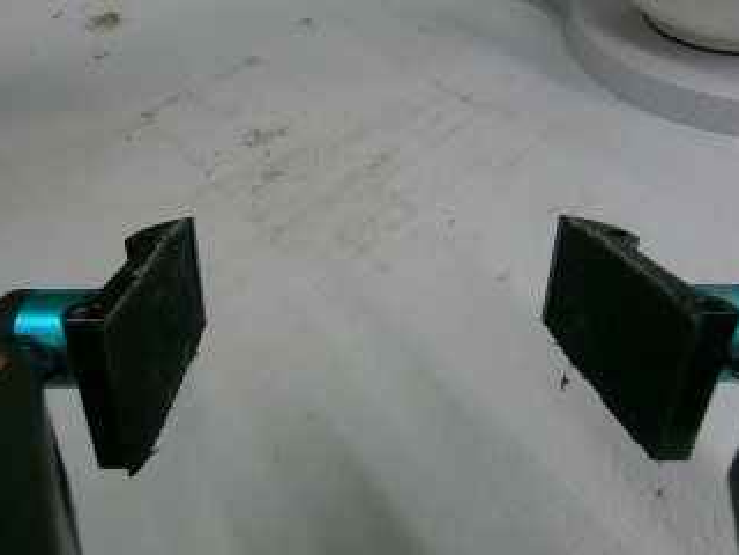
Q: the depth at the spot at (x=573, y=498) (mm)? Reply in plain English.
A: Depth: 132mm.
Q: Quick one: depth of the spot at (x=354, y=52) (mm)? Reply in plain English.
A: I'd estimate 282mm.
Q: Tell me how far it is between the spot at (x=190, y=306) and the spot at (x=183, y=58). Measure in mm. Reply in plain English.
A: I get 253mm.
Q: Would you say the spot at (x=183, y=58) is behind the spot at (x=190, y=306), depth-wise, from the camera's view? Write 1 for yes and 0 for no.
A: 1
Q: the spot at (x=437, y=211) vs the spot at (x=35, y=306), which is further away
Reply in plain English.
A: The spot at (x=437, y=211).
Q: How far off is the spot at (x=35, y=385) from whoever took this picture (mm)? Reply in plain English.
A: Its depth is about 61mm.
